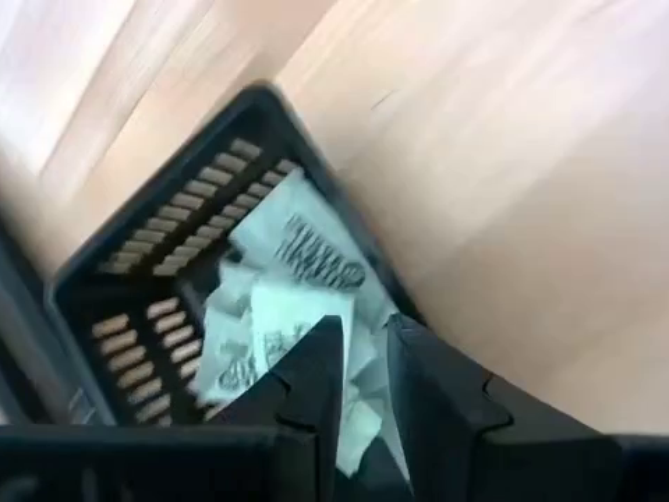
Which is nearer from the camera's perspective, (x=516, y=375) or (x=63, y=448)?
(x=63, y=448)

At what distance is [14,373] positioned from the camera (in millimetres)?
244

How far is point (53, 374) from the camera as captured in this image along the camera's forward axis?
0.712 feet

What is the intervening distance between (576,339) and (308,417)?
0.387 ft

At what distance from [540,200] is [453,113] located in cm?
4.0

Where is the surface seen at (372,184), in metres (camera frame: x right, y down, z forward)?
(0.014, -0.024, 0.166)

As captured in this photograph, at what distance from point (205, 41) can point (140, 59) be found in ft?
0.120

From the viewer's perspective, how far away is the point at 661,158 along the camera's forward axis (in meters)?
0.135

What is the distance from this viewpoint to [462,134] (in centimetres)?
15.4

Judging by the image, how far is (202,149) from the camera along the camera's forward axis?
0.131 meters

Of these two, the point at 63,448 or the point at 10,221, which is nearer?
the point at 63,448

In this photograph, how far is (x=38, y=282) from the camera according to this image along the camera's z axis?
0.762ft

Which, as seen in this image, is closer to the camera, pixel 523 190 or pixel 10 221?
pixel 523 190

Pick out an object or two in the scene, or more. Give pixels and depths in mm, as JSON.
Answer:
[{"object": "shallow black slotted bin", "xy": [159, 244], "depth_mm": 164}]

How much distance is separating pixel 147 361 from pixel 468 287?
0.420ft

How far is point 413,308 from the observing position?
0.133 metres

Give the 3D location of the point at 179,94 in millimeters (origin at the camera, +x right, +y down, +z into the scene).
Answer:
(-68, -69, 194)

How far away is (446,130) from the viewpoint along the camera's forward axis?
0.155m
